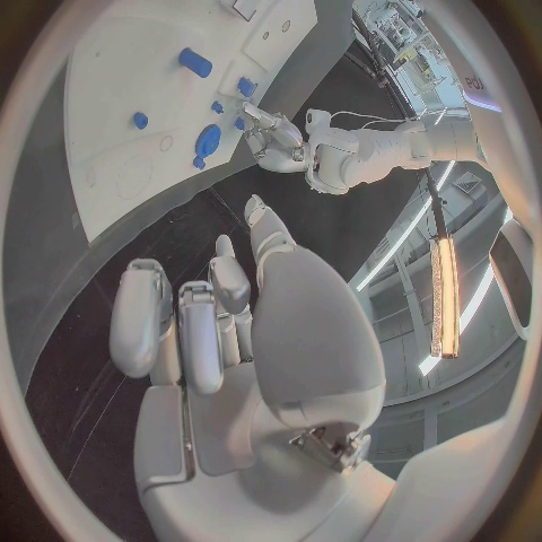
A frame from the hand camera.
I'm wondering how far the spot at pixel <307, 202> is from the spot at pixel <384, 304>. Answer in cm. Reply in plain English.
They're about 238.9cm apart.
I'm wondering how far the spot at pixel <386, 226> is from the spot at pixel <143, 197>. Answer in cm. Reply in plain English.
They're about 150.7cm apart.
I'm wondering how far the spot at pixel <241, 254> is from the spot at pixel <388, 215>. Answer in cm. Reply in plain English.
They're about 121.8cm apart.
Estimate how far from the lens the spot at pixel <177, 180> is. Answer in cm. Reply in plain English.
26.2cm from the camera.
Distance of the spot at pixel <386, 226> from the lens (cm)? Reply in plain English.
It's 103.4cm away.
